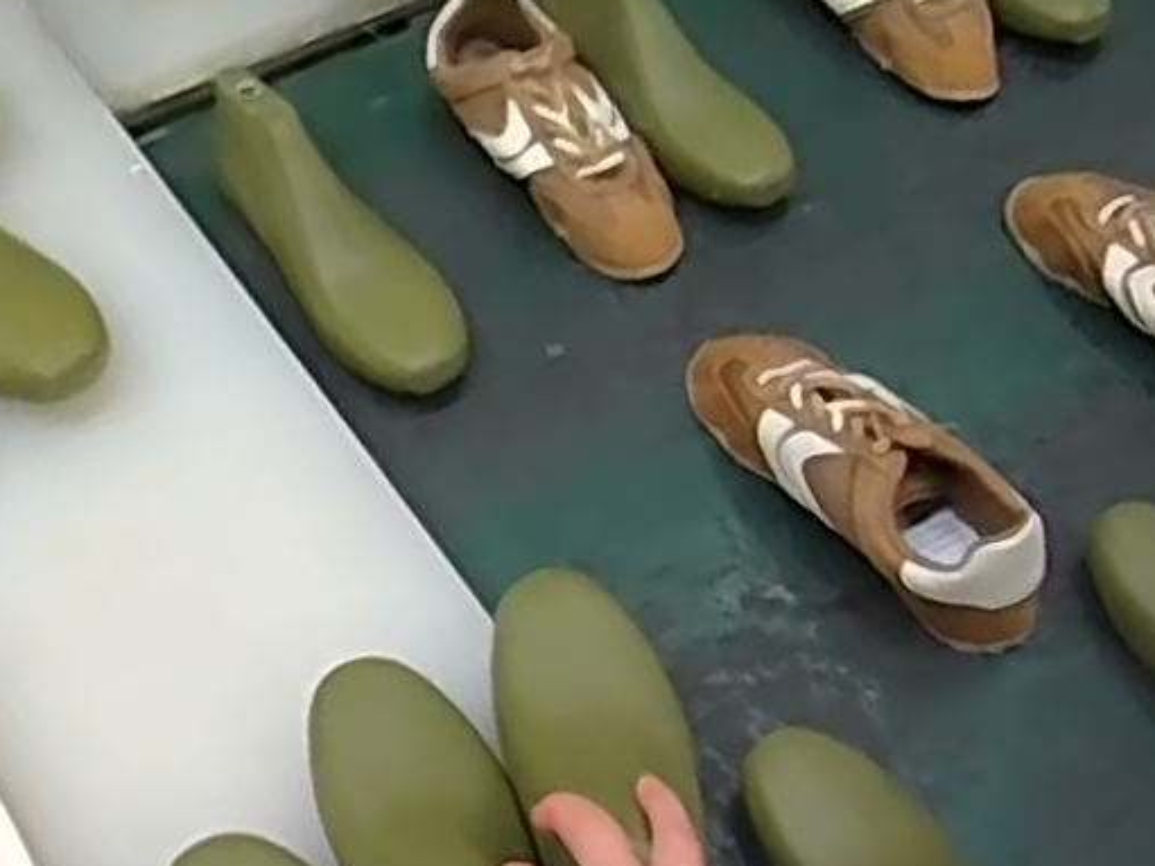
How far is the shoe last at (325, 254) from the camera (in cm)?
81.0
